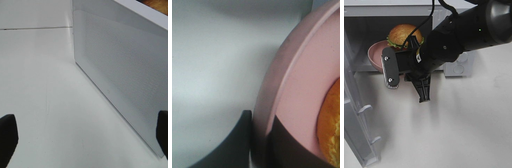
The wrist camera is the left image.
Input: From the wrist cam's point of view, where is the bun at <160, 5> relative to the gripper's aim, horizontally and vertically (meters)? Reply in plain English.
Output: Translate 0.191m right and 0.084m up.
